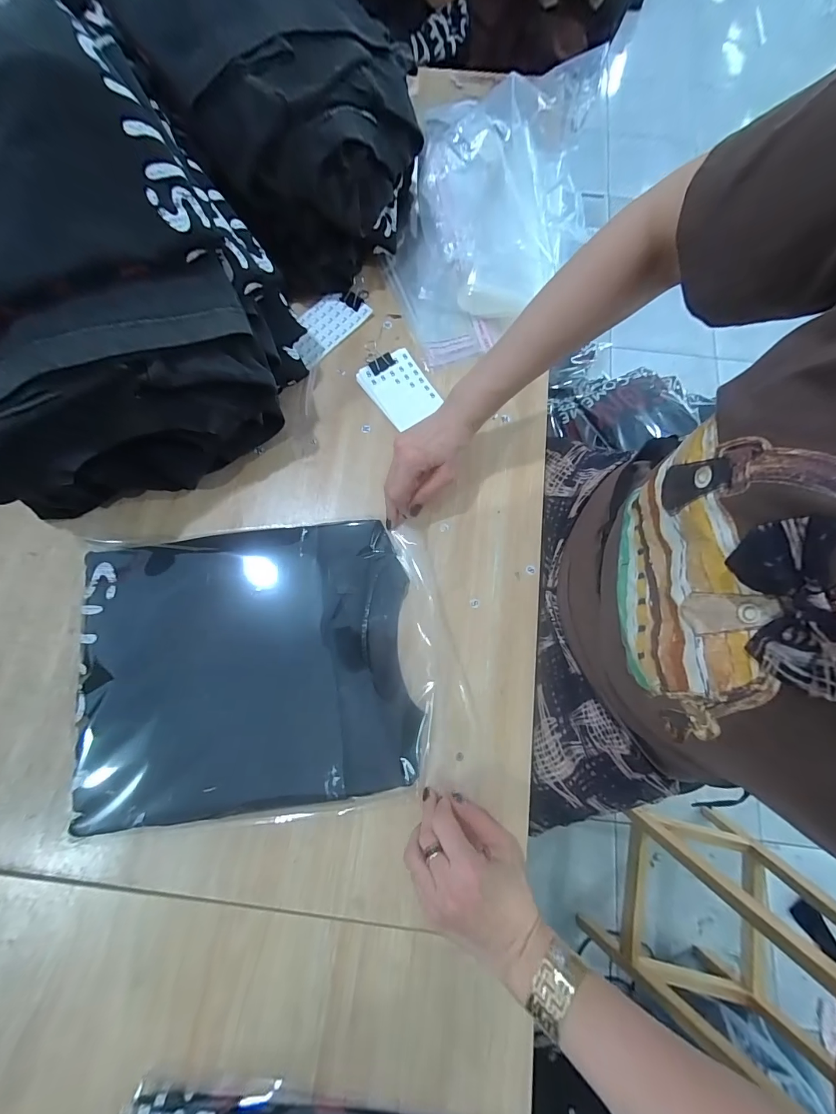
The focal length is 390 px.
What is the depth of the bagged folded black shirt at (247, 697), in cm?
39.5
